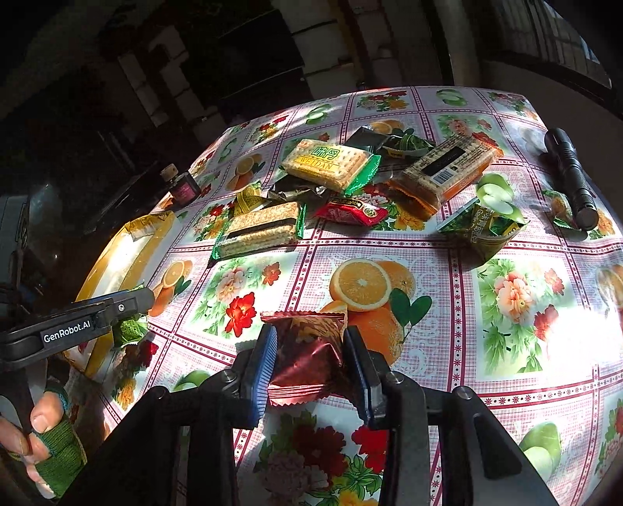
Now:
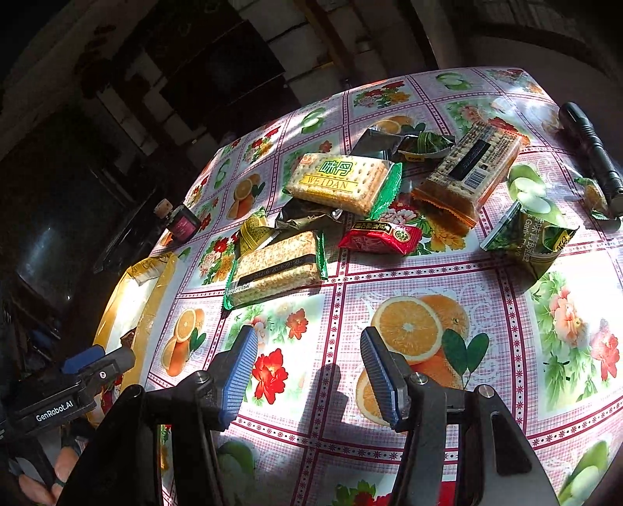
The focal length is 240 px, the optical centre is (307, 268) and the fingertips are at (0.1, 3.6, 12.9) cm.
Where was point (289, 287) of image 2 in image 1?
[270, 244]
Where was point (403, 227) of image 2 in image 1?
[373, 206]
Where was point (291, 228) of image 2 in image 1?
[280, 199]
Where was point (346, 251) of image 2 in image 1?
[323, 221]
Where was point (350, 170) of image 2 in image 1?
[336, 156]
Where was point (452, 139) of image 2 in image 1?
[433, 144]
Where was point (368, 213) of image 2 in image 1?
[344, 190]
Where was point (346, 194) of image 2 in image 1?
[329, 174]
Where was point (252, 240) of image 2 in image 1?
[245, 206]
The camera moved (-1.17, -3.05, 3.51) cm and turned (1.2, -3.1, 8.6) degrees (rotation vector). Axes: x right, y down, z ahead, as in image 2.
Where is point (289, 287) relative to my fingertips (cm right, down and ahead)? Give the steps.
Match in image 1: (270, 244)
Lens distortion: small
With the camera's turn undone = (270, 244) rotated by (-1.2, 3.1, -8.6) degrees = (280, 254)
Disparity in y = 254 − 287 = -33 px
Pixels from centre = 254 − 268 = -14 px
Depth = (focal length × move down − pixels from centre × move ahead) / disparity = (240 × (-3.05) − (-14) × 3.51) / (-33) = (-732 − (-49.14)) / (-33) = -682.86 / (-33) = 20.7 cm
Right of the camera = (x − centre x) × depth / focal length = (289 − 307) × 20.7 / 240 = -1.6 cm
Down from the camera = (y − centre y) × depth / focal length = (287 − 268) × 20.7 / 240 = 1.6 cm
From the fingertips = (right, down, depth) − fingertips = (-1.6, 1.6, 20.7) − (0.1, 3.6, 12.9) = (-1.7, -2.0, 7.8) cm
Would closing now pinch that exact spot? no
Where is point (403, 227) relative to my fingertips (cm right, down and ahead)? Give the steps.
Match in image 1: (373, 206)
Lens distortion: too large to triangulate
Depth by eye ≈ 17.7 cm
Right of the camera ≈ 7.6 cm
Down from the camera ≈ -3.3 cm
From the fingertips = (right, down, depth) − fingertips = (7.6, -3.3, 17.7) − (0.1, 3.6, 12.9) = (7.5, -6.9, 4.8) cm
Would closing now pinch that exact spot? no
